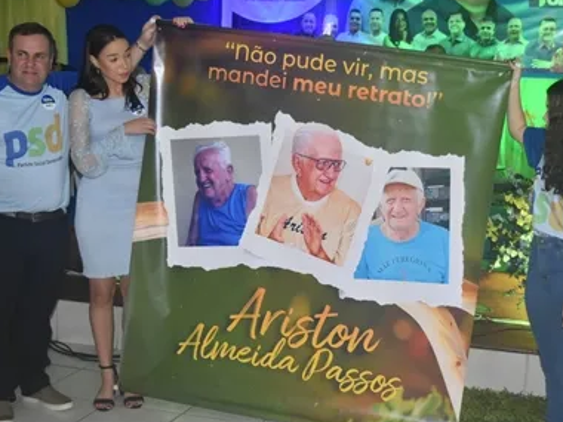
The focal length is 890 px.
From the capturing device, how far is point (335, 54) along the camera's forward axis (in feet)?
10.6

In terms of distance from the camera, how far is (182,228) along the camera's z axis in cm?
347

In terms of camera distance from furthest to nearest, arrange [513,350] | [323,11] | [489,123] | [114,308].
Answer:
1. [323,11]
2. [114,308]
3. [513,350]
4. [489,123]

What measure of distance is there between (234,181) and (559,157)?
121cm

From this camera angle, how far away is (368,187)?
3.23m

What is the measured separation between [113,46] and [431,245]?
1408mm

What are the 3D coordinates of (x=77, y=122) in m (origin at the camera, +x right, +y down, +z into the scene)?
(-0.77, -0.33, 3.44)

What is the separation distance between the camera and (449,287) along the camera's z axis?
10.4 feet

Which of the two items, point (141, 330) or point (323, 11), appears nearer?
point (141, 330)

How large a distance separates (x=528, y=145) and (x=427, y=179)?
1.23ft

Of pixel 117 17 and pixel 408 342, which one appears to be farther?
pixel 117 17

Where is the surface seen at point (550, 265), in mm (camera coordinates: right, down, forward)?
(891, 181, 2902)

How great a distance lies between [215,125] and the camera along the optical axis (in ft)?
11.1

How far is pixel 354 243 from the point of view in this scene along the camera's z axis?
3261 millimetres

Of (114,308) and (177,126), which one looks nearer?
(177,126)

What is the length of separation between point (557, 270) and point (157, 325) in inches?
62.0

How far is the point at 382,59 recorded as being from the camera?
3181 mm

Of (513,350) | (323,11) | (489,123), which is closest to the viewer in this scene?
(489,123)

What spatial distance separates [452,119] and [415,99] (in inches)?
5.9

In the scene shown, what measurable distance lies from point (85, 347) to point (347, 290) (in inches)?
68.4

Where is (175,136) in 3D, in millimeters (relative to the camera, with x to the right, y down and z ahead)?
(-402, -282, 3447)

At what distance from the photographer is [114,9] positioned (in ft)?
23.7

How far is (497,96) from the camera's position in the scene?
3.08m
